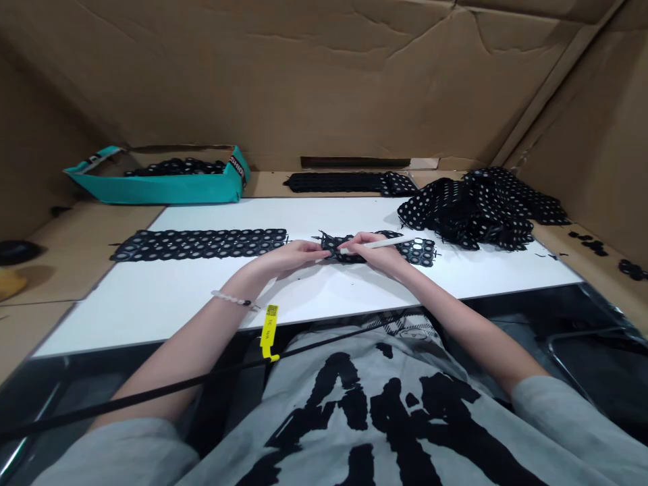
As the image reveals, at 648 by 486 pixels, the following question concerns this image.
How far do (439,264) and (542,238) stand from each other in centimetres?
30.8

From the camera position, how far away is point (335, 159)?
28.28 inches

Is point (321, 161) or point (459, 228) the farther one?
point (321, 161)

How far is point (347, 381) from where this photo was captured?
0.331 metres

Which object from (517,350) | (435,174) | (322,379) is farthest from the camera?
(435,174)

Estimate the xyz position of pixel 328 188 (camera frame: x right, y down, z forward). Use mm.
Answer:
(15, -199, 608)

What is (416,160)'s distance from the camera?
0.746 meters

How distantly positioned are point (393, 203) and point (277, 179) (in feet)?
1.148

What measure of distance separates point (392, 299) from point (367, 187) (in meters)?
0.419

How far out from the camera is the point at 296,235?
494 mm

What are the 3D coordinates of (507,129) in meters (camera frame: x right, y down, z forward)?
(0.553, -0.462, 0.556)

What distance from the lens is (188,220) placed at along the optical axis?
55.7 centimetres

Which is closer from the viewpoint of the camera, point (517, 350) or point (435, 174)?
point (517, 350)

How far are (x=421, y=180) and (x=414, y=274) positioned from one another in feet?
1.736

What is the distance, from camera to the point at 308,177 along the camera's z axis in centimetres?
64.4

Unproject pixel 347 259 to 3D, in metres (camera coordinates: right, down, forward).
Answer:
(0.046, 0.041, 0.417)

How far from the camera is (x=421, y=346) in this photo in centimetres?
39.4

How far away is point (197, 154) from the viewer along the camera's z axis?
0.641m

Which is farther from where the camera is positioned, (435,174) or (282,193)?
(435,174)

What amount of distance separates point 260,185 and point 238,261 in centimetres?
34.3

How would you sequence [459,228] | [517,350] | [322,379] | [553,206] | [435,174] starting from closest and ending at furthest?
[517,350]
[322,379]
[459,228]
[553,206]
[435,174]

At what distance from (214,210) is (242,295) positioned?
0.359m

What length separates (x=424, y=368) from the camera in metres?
0.296
